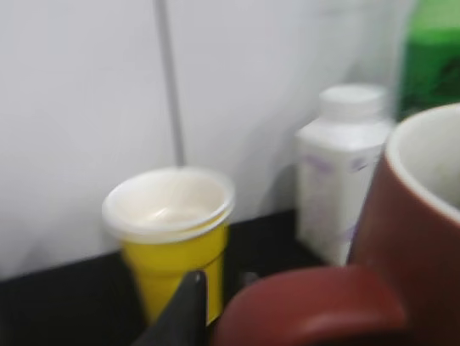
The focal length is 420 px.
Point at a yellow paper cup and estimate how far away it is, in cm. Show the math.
Location: (168, 214)
Opposite edges: (121, 244), (226, 245)
Span in the image = sqrt((226 - 121)^2 + (245 - 244)^2) = 105 px
True span ≈ 6.0 cm
Depth = focal length * true span / span in the image = 420 * 6.0 / 105 = 24.0 cm
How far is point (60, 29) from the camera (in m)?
0.26
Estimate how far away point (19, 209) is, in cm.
29.5
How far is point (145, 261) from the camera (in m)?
0.22
